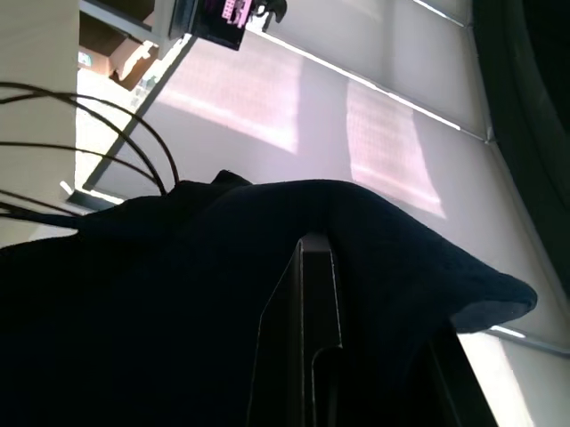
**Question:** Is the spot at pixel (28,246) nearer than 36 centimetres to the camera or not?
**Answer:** Yes.

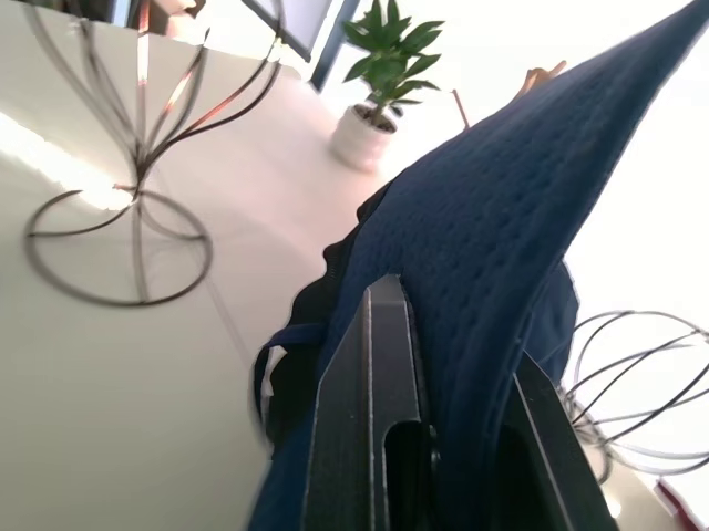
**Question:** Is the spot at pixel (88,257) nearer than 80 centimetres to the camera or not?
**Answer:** Yes.

